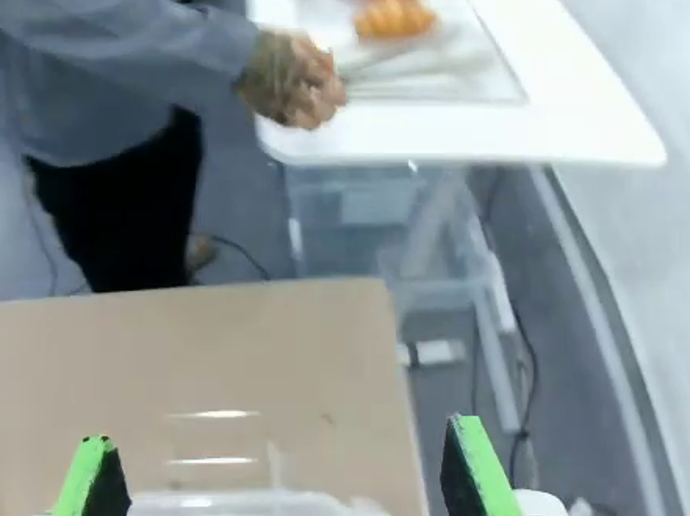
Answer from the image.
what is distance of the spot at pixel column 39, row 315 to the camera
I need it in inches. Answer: ~20.2 inches
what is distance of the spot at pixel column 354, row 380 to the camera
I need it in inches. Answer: ~20.9 inches
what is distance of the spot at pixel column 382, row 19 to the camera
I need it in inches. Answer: ~35.1 inches
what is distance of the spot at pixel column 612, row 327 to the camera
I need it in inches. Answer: ~64.2 inches
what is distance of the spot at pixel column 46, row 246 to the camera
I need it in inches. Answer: ~63.1 inches
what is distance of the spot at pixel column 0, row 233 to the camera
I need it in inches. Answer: ~63.2 inches
